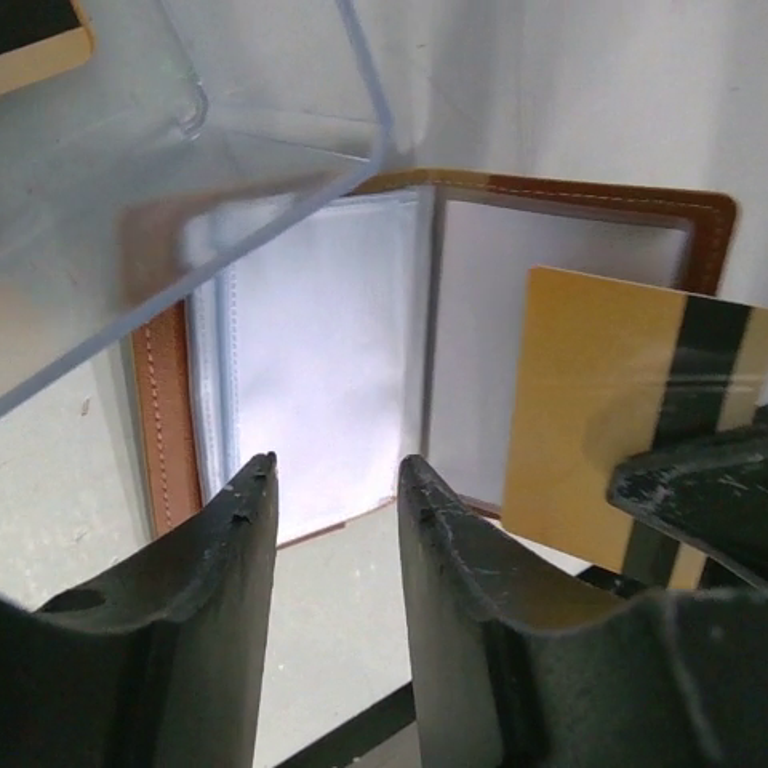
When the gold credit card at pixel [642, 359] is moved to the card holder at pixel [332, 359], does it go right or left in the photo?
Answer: left
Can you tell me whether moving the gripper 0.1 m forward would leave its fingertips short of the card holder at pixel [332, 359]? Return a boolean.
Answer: false
